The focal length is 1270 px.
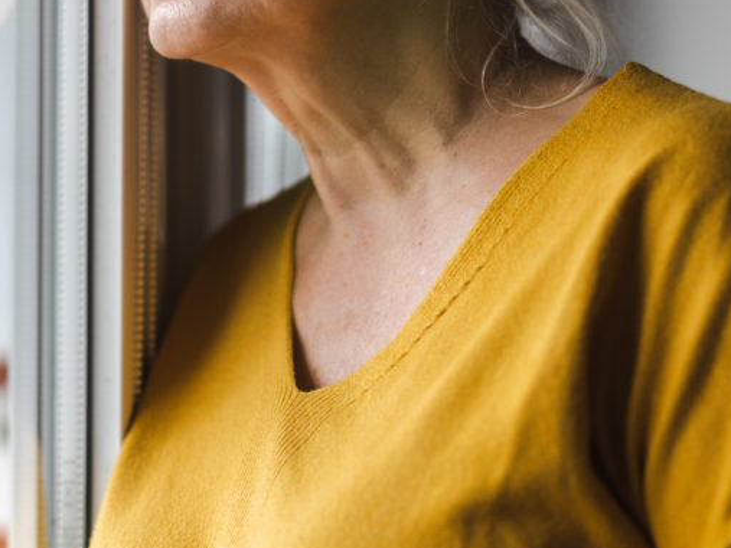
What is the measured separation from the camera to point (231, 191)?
3.70 ft

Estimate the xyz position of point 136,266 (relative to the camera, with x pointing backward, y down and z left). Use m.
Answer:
(-0.99, -0.01, 0.18)

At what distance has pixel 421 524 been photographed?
666mm

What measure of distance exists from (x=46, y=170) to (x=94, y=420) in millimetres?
202

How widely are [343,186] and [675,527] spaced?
337 millimetres

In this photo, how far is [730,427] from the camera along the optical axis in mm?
612

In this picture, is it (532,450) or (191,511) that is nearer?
(532,450)

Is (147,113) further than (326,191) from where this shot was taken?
Yes

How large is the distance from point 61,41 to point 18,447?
314 millimetres

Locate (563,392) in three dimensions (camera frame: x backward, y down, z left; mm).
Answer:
(-646, 60, -100)

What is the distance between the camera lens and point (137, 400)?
38.2 inches

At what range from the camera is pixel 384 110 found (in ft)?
2.68

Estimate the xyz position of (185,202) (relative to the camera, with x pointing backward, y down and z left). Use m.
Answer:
(-1.08, -0.06, 0.15)

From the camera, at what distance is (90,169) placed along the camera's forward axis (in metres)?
1.01

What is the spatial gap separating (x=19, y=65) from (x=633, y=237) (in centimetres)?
48

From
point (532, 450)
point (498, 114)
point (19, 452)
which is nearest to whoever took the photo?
point (532, 450)

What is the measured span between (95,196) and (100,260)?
52 mm

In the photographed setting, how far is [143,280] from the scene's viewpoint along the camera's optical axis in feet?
3.28

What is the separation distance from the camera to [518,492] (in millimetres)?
652

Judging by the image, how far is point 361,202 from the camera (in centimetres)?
85

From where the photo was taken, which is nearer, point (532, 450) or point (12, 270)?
point (532, 450)

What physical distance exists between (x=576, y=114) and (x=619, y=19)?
0.22 ft

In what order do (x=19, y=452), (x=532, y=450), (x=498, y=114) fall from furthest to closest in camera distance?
(x=19, y=452) > (x=498, y=114) > (x=532, y=450)
